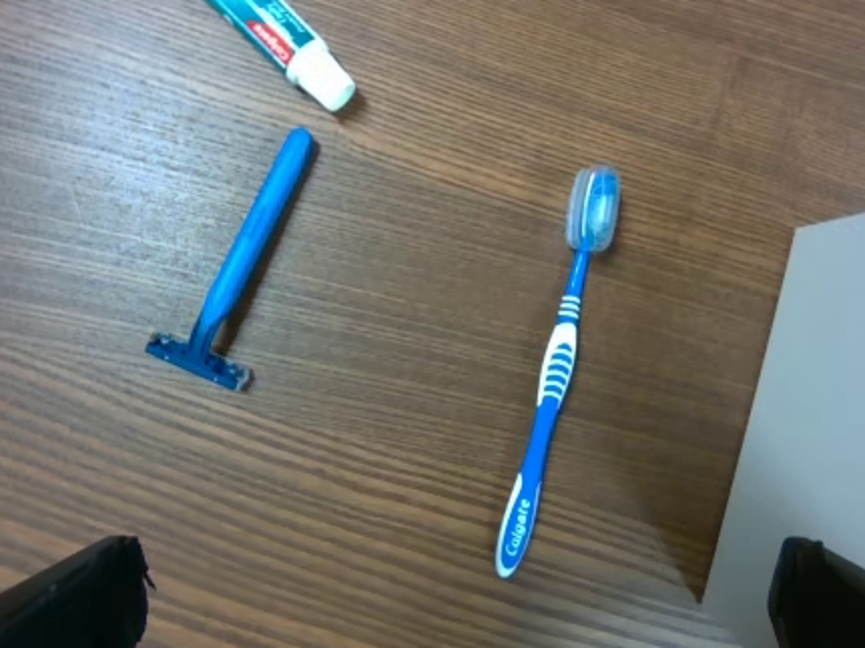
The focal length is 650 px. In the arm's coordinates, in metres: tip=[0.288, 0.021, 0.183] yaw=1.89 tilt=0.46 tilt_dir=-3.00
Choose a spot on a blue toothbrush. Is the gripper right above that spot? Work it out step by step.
Blue toothbrush: pixel (593, 203)
Going straight down, the gripper lands at: (420, 412)
Offset right in the picture ≈ 0.071 m
Offset up in the picture ≈ 0.090 m
Picture right, in the arm's axes = (cos(yaw), sin(yaw)) = (cos(1.89), sin(1.89)) = (-0.314, 0.949)
Picture up, in the arm's axes = (-sin(yaw), cos(yaw)) = (-0.949, -0.314)
Move = offset right × picture right + offset up × picture up = 0.071 × (-0.314, 0.949) + 0.090 × (-0.949, -0.314) = (-0.108, 0.039) m
New position = tip + move = (0.288, 0.021) + (-0.108, 0.039) = (0.180, 0.060) m
Distance to move = √((-0.108)² + 0.039²) = 0.115 m
Lined up (within 0.02 m)? 0.115 ≥ 0.02, so no
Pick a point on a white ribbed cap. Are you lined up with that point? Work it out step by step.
White ribbed cap: pixel (316, 73)
Going straight down, the gripper lands at: (420, 412)
Offset right in the picture ≈ -0.045 m
Offset up in the picture ≈ 0.140 m
Picture right, in the arm's axes = (cos(yaw), sin(yaw)) = (cos(1.89), sin(1.89)) = (-0.314, 0.949)
Picture up, in the arm's axes = (-sin(yaw), cos(yaw)) = (-0.949, -0.314)
Move = offset right × picture right + offset up × picture up = -0.045 × (-0.314, 0.949) + 0.140 × (-0.949, -0.314) = (-0.119, -0.087) m
New position = tip + move = (0.288, 0.021) + (-0.119, -0.087) = (0.169, -0.066) m
Distance to move = √((-0.119)² + (-0.087)²) = 0.147 m
Lined up (within 0.02 m)? 0.147 ≥ 0.02, so no
